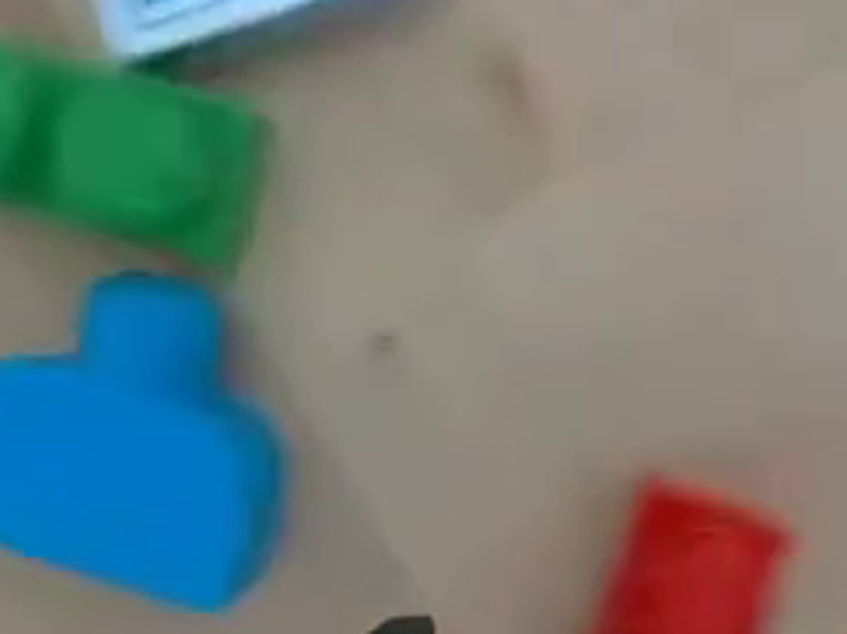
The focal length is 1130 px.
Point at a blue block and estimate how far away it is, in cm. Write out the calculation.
Position in the image: (103, 464)
Edges: (77, 569), (169, 282)
Apparent size = √((169 − 77)² + (569 − 282)²) = 301 px
Real size ≈ 5.8 cm
Depth = focal length × real size ÷ apparent size = 1130 × 5.8 ÷ 301 = 21.8 cm
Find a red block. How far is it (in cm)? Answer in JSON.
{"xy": [705, 551], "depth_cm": 21.9}
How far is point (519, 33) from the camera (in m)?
0.232
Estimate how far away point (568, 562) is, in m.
0.248
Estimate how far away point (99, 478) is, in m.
0.214
